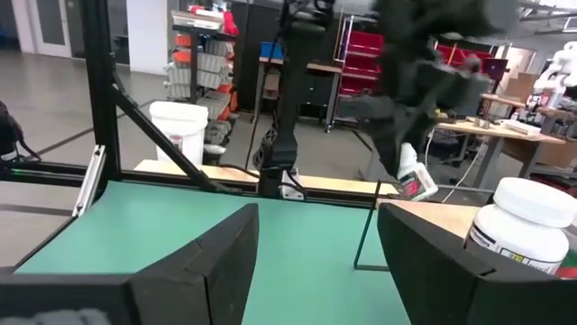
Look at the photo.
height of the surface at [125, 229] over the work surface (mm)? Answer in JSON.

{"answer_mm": 0}

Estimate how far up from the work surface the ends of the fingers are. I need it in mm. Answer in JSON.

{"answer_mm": 305}

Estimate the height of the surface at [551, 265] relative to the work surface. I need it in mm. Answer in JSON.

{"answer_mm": 237}

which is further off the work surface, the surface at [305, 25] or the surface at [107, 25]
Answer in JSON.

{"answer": "surface at [305, 25]"}

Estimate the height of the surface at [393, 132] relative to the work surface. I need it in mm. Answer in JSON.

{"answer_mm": 280}

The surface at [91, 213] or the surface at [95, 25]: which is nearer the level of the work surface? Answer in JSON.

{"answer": "surface at [91, 213]"}

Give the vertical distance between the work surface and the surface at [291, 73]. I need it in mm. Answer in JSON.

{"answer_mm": 295}

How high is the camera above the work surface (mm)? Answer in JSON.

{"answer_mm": 364}

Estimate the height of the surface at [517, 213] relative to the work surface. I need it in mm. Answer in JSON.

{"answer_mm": 265}

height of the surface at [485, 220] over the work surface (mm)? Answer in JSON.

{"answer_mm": 248}

